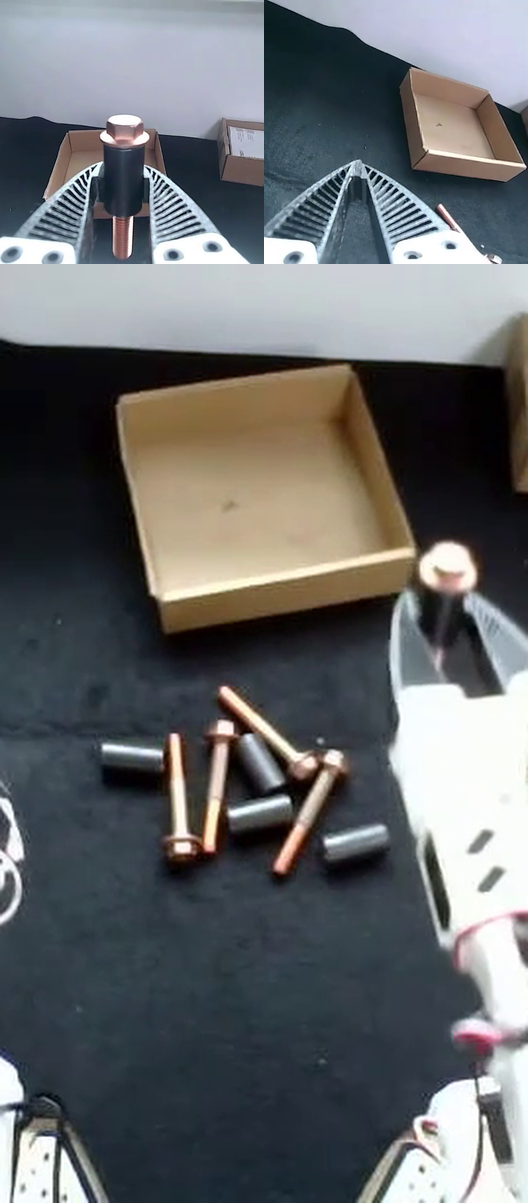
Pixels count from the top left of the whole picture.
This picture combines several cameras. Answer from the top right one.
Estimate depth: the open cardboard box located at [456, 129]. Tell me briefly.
The camera is 0.403 metres from the open cardboard box located at [456, 129].
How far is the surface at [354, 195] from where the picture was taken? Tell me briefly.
It's roughly 0.123 metres from the lens.
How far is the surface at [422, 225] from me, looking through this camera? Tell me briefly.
About 0.089 metres from the camera.
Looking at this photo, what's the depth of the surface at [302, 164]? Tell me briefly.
It's 0.248 metres away.
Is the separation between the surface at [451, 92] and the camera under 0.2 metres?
No
